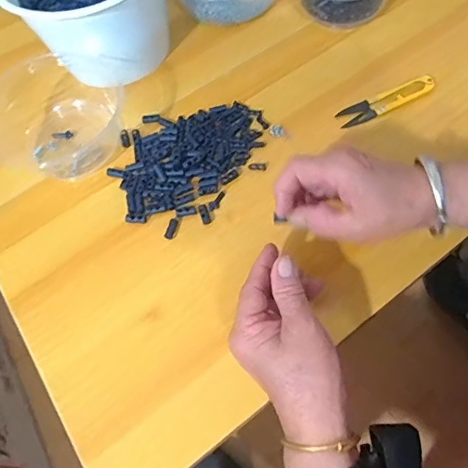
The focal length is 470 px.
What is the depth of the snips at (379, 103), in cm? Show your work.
Edges: (336, 119), (433, 78)
Actual size ≈ 10.5 cm
Apparent size = √((433 - 336)² + (119 - 78)²) = 105 px
Distance = focal length × actual size / apparent size = 470 × 10.5 / 105 = 47.0 cm
